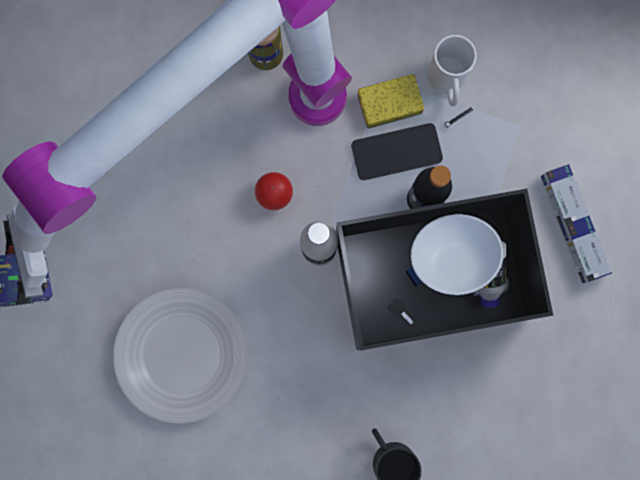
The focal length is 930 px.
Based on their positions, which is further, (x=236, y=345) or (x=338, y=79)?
(x=236, y=345)

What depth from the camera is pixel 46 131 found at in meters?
1.623

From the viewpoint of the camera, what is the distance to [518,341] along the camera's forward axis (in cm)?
158.2

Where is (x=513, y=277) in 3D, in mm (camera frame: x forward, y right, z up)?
(1590, 331, -64)

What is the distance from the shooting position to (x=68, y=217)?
3.704 ft

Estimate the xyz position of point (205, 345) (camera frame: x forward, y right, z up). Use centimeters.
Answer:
(157.8, -19.4, -17.9)

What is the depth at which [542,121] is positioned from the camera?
5.326 ft

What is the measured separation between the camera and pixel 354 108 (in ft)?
5.336

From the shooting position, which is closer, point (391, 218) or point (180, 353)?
point (391, 218)

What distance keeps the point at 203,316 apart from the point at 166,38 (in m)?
0.495

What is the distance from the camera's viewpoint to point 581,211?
1565mm

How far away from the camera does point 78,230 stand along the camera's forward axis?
1.604 meters

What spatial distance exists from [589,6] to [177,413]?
1.008 meters

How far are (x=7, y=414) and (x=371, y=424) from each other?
0.615 m

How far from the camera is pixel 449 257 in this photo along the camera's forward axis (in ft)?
4.820

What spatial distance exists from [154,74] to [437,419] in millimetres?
806

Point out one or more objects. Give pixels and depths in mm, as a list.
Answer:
- bottle (319, 243): 1370 mm
- bowl (457, 254): 1469 mm

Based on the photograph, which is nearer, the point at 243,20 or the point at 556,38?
the point at 243,20
